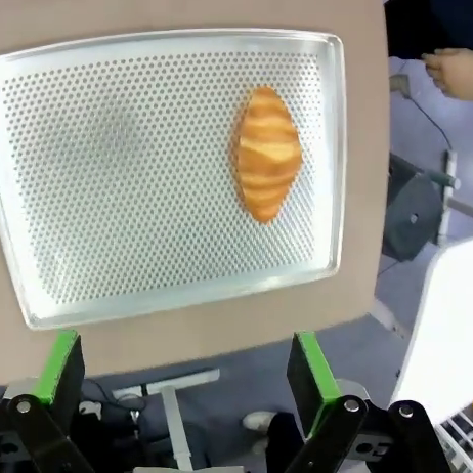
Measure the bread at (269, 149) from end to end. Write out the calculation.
True size ≈ 14.2 cm
Edge pixels: (269, 88), (269, 220)
Apparent size = 220 - 88 = 132 px
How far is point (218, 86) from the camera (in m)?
0.373
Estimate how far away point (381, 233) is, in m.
0.487
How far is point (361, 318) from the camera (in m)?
1.729
